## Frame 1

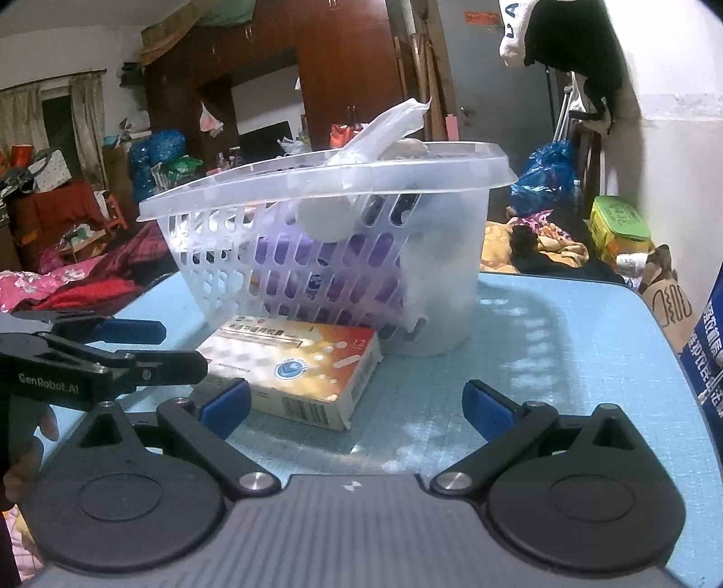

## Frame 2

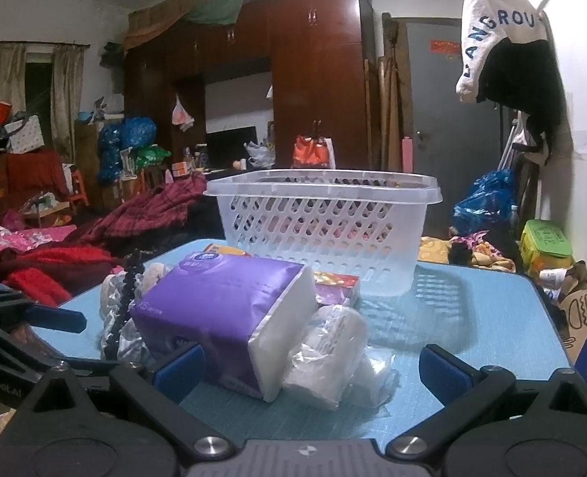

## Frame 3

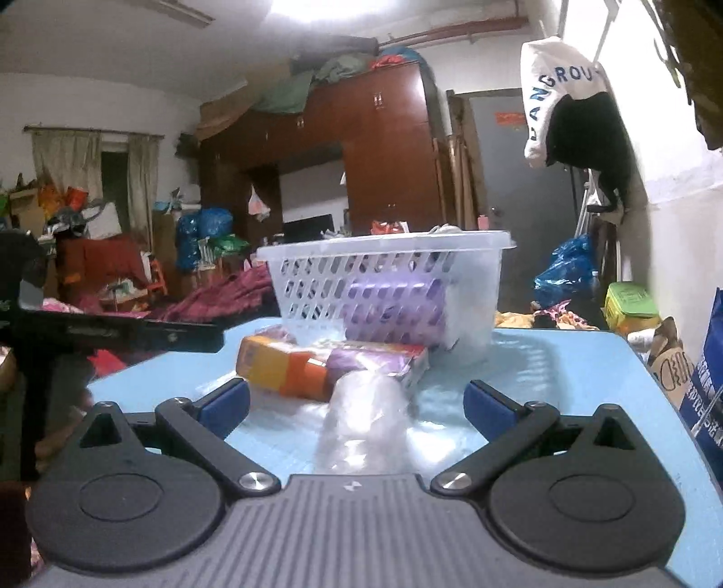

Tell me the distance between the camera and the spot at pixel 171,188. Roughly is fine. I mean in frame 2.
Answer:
1.6 m
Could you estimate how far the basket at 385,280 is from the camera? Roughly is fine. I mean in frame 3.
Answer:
0.3 m
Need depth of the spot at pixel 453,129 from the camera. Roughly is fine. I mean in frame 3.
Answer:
2.6 m
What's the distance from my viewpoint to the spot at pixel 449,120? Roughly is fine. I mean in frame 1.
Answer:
2.2 m
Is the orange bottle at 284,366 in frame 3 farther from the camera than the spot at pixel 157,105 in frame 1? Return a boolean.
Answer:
False
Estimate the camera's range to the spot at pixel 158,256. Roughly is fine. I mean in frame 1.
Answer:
1.1 m
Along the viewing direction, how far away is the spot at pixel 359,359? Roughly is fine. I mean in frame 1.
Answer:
0.2 m
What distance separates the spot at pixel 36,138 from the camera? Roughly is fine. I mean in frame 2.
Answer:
2.4 m
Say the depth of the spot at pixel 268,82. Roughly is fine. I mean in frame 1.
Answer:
2.6 m
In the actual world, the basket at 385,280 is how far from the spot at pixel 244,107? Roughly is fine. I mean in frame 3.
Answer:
3.5 m
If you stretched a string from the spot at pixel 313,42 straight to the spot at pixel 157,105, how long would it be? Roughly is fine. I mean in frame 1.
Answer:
1.8 m
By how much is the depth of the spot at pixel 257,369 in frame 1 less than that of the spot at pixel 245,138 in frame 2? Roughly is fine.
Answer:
2.8 m
